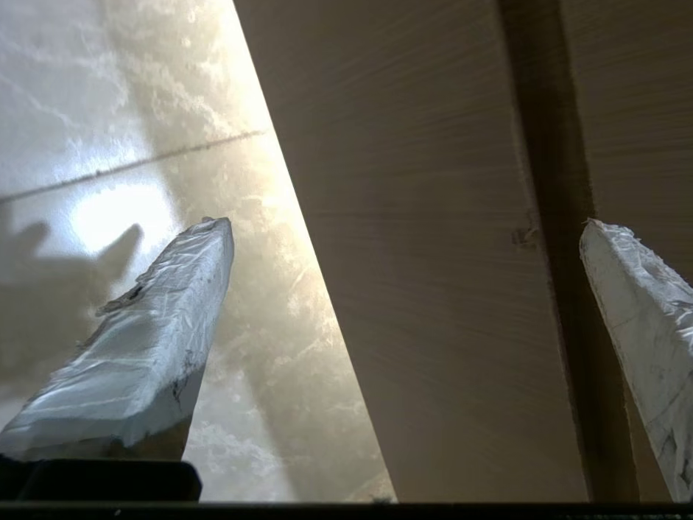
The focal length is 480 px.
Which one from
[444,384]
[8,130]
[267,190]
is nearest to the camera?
[444,384]

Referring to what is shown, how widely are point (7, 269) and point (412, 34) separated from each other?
1.599 ft

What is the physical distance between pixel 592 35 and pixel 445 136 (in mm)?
91

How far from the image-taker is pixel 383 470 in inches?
30.79

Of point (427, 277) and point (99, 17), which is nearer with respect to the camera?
point (427, 277)

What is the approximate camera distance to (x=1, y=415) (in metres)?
0.52

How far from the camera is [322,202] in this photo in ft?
1.33

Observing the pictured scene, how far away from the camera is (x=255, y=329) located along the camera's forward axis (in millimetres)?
652

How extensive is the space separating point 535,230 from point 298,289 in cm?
48.5

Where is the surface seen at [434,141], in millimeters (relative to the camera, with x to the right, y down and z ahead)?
(48, -66, 262)

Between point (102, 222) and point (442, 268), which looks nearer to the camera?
point (442, 268)

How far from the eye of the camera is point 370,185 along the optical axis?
0.33 meters

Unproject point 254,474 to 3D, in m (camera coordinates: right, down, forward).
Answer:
(-0.128, 0.298, 0.664)

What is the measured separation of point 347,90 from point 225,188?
1.131 ft

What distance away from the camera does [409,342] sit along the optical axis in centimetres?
36.9

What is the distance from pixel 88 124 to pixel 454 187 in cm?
45.8

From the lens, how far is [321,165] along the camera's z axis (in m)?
0.38

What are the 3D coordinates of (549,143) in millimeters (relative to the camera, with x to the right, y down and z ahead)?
(90, -52, 207)

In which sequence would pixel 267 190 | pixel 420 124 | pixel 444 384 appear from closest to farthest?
pixel 420 124 < pixel 444 384 < pixel 267 190

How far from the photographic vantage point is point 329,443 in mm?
724

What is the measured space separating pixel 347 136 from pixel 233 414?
45.3 cm

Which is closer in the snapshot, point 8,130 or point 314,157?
point 314,157

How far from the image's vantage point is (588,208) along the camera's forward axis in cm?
20.1
